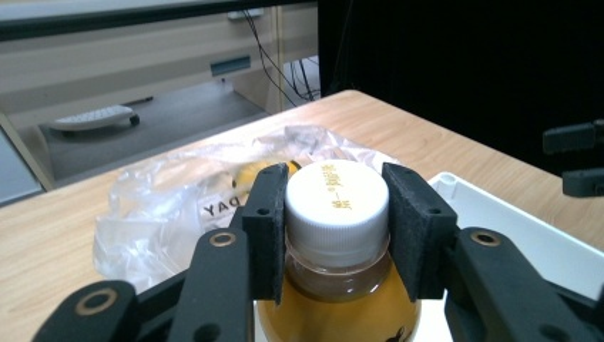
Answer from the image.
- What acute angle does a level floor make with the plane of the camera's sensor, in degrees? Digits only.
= 54
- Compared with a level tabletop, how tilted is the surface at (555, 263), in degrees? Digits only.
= 85
